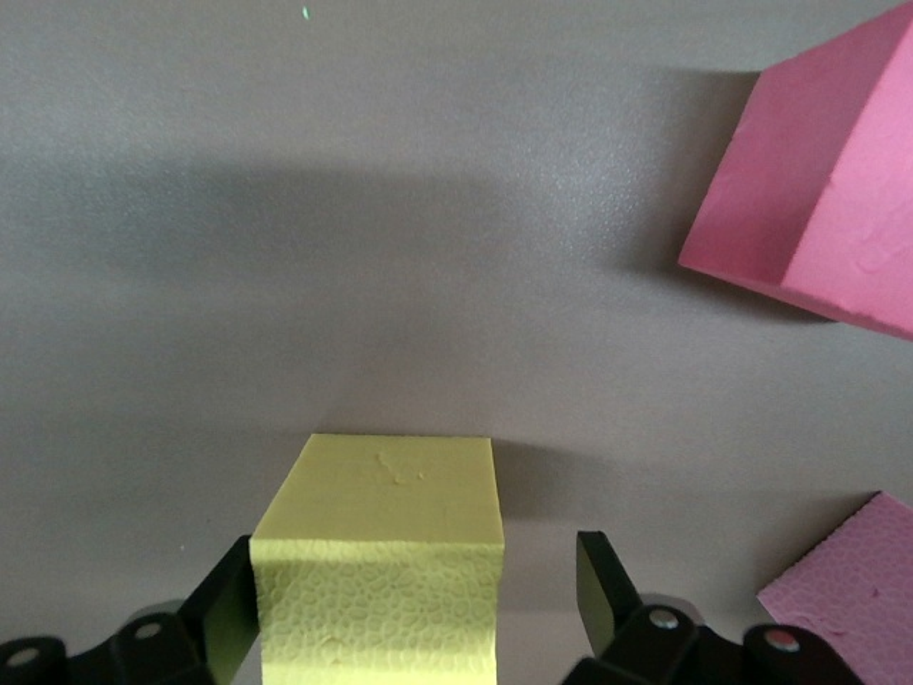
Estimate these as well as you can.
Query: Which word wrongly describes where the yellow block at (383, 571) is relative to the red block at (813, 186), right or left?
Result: right
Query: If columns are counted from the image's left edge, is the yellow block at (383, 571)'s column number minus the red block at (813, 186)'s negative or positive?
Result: negative
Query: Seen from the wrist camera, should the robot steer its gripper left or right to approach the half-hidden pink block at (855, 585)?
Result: right
